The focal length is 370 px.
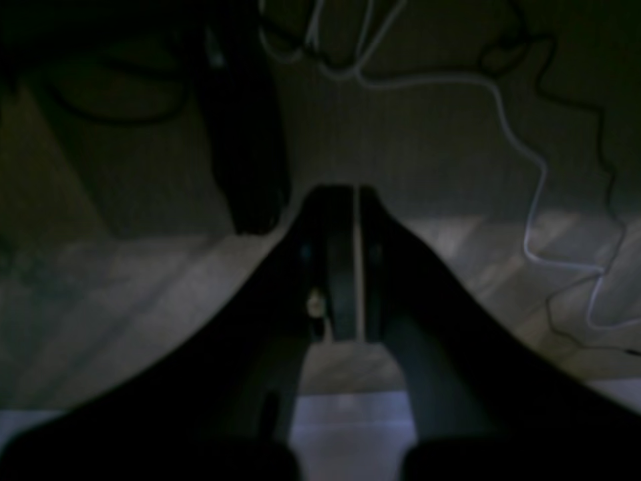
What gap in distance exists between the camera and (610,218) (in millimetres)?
737

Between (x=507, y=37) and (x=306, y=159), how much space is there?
381 mm

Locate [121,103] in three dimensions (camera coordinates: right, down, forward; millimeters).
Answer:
(-319, -222, 622)

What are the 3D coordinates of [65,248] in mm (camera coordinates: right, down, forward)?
(-518, 16, 798)

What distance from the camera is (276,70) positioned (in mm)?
582

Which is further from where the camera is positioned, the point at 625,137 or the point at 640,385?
the point at 640,385

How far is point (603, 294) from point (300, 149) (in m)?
0.841

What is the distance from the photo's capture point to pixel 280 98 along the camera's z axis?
608 millimetres

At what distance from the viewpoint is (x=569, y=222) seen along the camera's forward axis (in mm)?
742

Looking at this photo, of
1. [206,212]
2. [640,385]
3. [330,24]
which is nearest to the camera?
[330,24]

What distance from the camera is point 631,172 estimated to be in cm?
67.2

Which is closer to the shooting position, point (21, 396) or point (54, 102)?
point (54, 102)

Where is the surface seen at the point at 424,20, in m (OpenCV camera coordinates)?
(0.155, -0.328, 0.532)

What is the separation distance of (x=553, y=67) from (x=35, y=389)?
1446mm

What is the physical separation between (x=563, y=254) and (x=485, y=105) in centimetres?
42.5

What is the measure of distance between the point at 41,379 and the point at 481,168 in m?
1.228

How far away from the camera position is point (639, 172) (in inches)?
26.45

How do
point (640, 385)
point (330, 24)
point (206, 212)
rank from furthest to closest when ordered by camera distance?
point (640, 385) > point (206, 212) > point (330, 24)

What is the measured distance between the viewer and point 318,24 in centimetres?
54.1

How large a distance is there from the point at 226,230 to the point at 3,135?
39.0cm

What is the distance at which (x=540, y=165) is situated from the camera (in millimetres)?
668

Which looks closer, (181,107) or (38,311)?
(181,107)

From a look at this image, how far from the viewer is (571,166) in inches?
26.33
